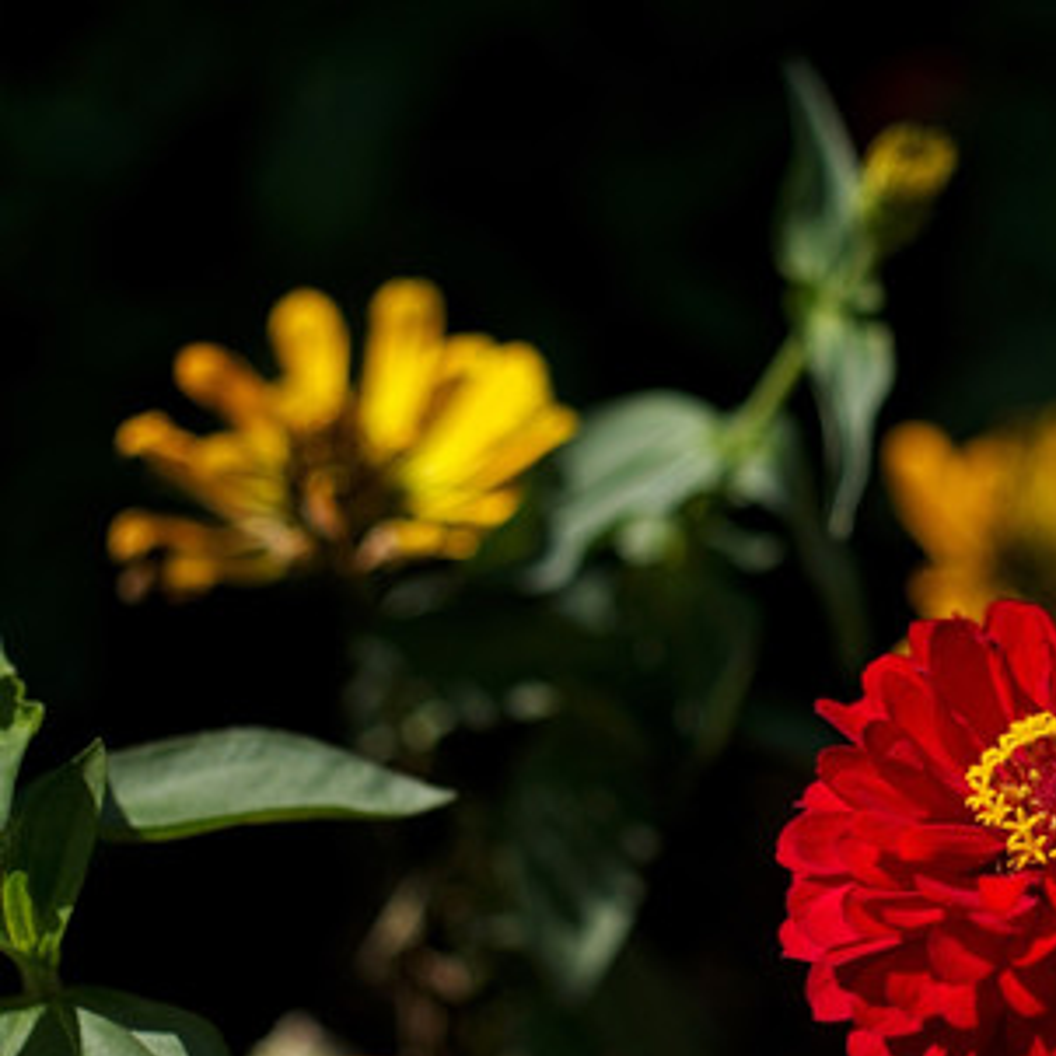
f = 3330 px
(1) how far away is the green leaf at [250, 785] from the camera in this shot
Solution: The camera is separated from the green leaf at [250, 785] by 0.411 meters.
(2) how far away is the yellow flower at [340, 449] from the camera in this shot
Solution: The camera is separated from the yellow flower at [340, 449] by 0.520 meters.
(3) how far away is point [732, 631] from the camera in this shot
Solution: The camera is separated from point [732, 631] by 0.524 meters.
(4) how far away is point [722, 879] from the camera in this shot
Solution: The camera is separated from point [722, 879] by 0.671 meters.
